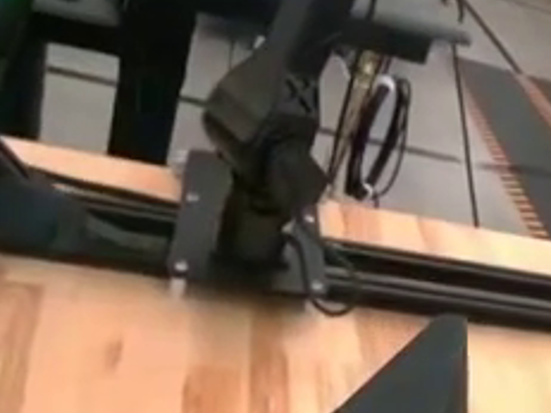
> Looking at this photo, what's the depth of the spot at 506,325 in meters? Return JSON.
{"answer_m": 0.69}
> What is the distance between the camera and the spot at 430,161 in meters? Return JSON.
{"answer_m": 3.08}
> Out of the spot at 223,137 and the spot at 454,87, which is closer in? Return JSON.
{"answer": "spot at 223,137"}
